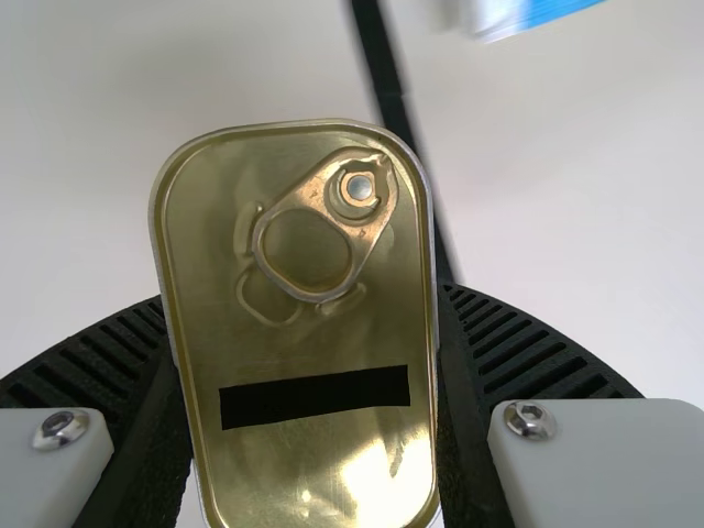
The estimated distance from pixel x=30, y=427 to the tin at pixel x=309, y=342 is 0.047 meters.
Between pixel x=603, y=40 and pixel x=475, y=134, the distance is 0.081 meters.
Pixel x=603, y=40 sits 0.223 meters from the camera.
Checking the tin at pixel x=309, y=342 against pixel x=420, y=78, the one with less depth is the tin at pixel x=309, y=342.
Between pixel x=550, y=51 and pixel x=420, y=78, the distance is 0.069 meters.
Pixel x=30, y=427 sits 0.064 meters from the camera.
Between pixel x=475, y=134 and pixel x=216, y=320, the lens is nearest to pixel x=216, y=320.
